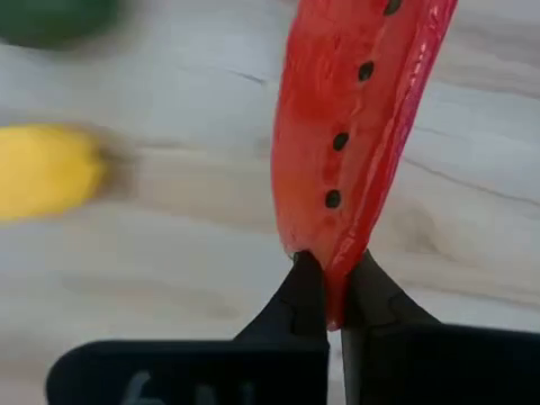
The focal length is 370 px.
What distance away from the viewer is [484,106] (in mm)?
210

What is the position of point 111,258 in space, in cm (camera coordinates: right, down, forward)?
(-9.2, 3.2, 21.4)

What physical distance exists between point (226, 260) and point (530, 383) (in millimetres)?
195

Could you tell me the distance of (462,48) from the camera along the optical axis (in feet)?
0.659

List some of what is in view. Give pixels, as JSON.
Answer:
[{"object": "watermelon slice", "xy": [352, 124]}]

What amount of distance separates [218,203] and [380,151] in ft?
0.458

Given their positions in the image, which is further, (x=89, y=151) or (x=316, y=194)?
(x=89, y=151)

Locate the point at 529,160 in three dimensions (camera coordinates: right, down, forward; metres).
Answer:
(0.164, -0.027, 0.221)

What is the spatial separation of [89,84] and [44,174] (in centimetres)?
5.5

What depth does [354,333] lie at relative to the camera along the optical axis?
66 mm

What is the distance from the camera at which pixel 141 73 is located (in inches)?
7.52

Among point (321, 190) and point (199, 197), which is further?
point (199, 197)

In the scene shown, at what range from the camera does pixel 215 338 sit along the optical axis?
23.3 centimetres

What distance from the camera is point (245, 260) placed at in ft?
0.727

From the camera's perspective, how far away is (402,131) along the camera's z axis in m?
0.083

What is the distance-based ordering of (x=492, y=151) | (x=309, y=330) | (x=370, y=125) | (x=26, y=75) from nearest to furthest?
(x=309, y=330)
(x=370, y=125)
(x=26, y=75)
(x=492, y=151)

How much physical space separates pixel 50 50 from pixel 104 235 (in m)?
0.100

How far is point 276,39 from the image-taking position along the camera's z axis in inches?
7.57
